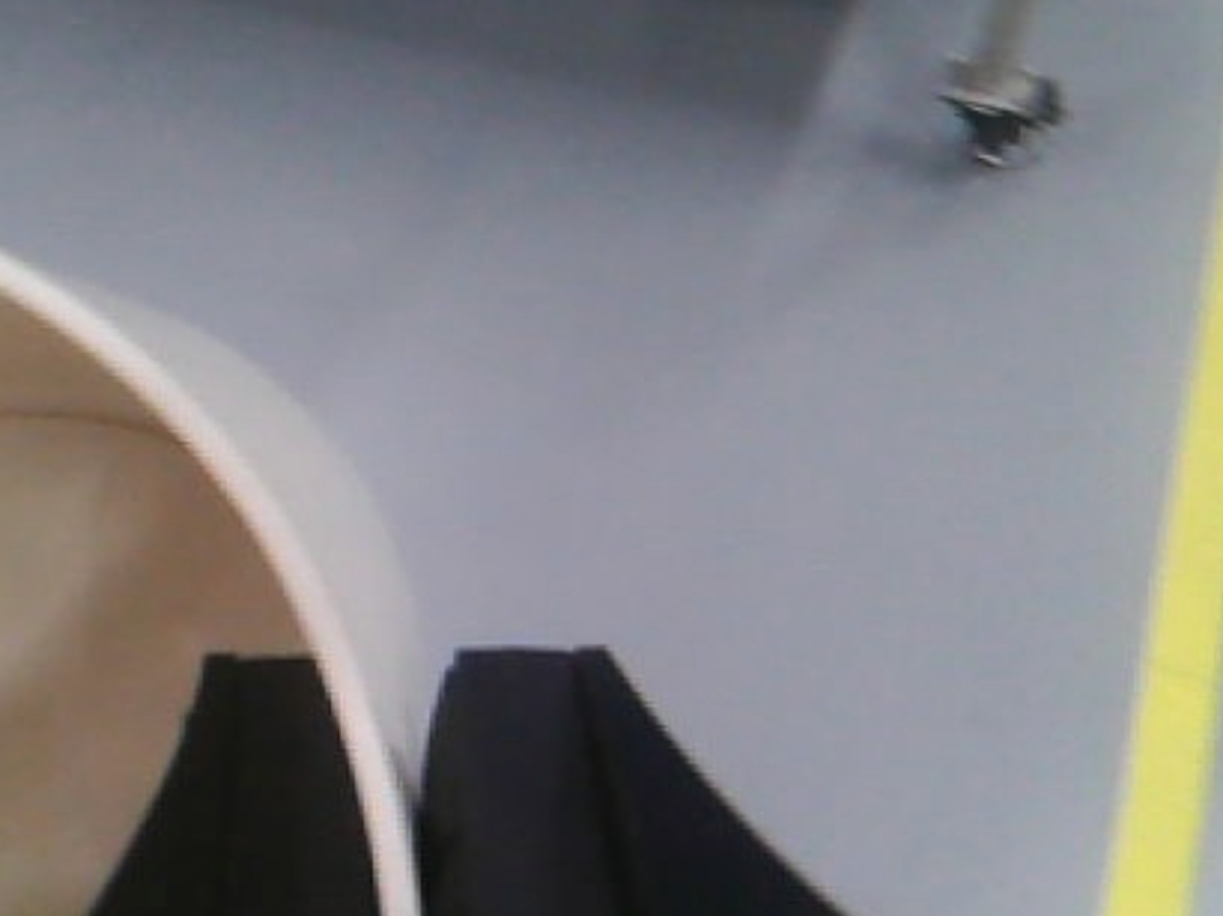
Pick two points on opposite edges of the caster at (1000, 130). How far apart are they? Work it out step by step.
Real size ≈ 9.2 cm
Endpoints: (997, 167), (1006, 77)
Apparent size = √((1006 − 997)² + (167 − 77)²) = 90 px
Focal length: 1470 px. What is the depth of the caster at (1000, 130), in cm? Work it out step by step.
Depth = focal length × real size ÷ apparent size = 1470 × 9.2 ÷ 90 = 150.3 cm
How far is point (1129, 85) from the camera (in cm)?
155.6
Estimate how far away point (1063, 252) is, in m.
1.421
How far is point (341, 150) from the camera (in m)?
1.567
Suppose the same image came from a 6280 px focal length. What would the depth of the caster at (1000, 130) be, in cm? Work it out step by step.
Depth = focal length × real size ÷ apparent size = 6280 × 9.2 ÷ 90 = 642.0 cm
